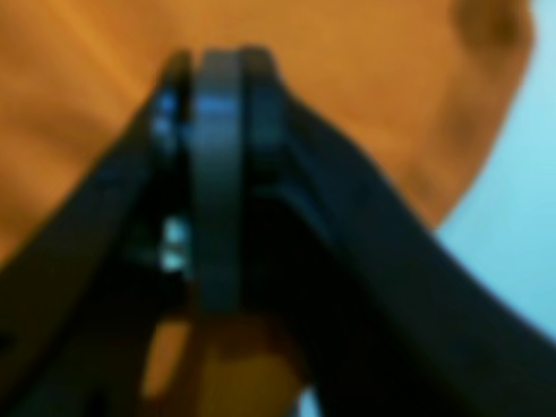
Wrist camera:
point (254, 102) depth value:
3.5 in
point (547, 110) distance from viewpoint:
4.2 in
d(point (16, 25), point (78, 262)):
2.5 in
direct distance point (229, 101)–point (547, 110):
2.2 in
